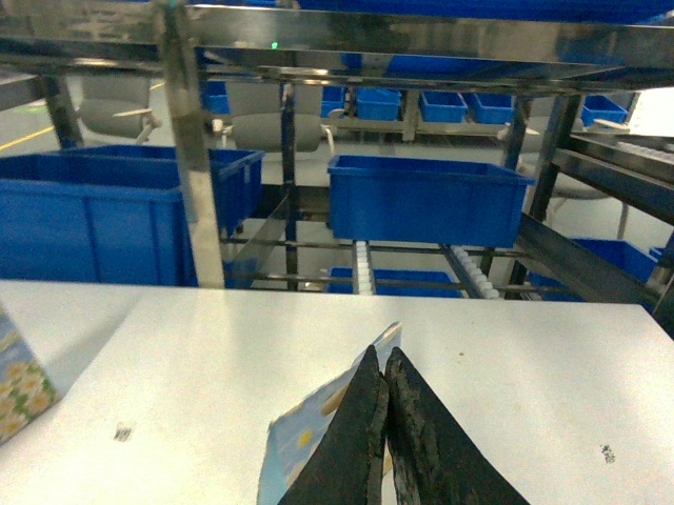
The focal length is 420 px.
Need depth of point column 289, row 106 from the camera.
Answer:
1.113 metres.
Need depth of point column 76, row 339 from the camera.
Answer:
0.511 metres.
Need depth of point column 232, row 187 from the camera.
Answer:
0.926 metres.
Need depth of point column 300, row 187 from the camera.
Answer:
1.264 metres.
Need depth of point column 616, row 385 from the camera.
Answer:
0.485 metres.
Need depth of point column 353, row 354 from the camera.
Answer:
0.511 metres.
